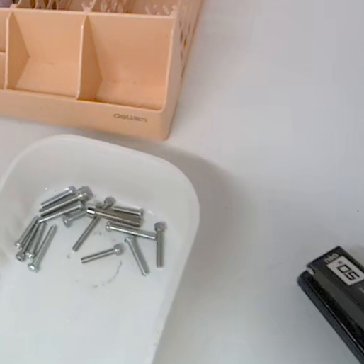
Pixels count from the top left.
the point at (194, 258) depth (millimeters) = 420
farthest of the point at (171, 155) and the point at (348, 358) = point at (171, 155)
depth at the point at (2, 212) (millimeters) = 409
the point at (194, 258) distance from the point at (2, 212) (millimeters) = 168
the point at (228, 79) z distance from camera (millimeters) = 516
